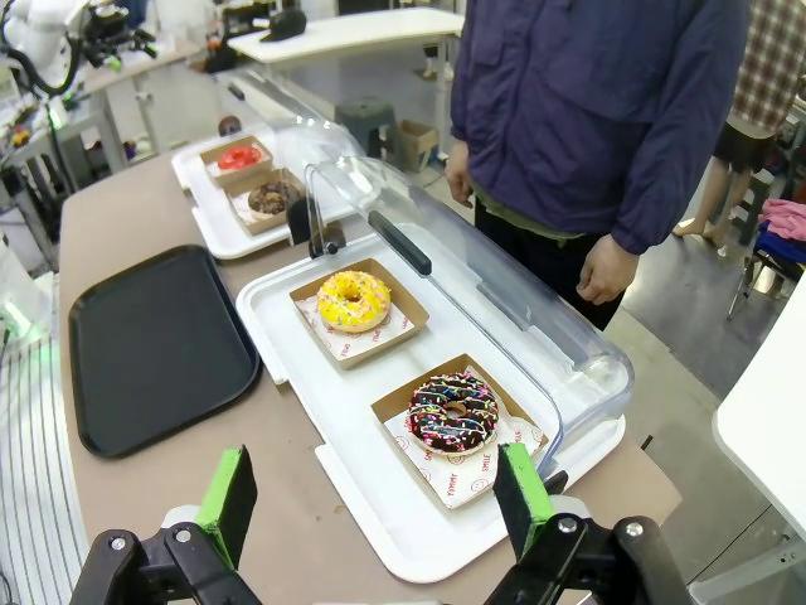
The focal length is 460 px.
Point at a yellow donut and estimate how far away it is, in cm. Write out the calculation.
Position in the image: (354, 301)
Opposite edges: (317, 301), (389, 301)
Apparent span = 389 - 317 = 72 px
Real span ≈ 9.2 cm
Distance = focal length * real span / apparent span = 460 * 9.2 / 72 = 58.8 cm
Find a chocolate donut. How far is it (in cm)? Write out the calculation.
Position in the image: (460, 393)
Opposite edges: (405, 418), (498, 410)
Apparent span = sqrt((498 - 405)^2 + (418 - 410)^2) = 93 px
Real span ≈ 9.6 cm
Distance = focal length * real span / apparent span = 460 * 9.6 / 93 = 47.5 cm
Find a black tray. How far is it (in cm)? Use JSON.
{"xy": [164, 353], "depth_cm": 56.4}
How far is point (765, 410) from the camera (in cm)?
47.1
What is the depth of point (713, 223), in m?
2.151
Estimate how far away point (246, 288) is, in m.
0.612
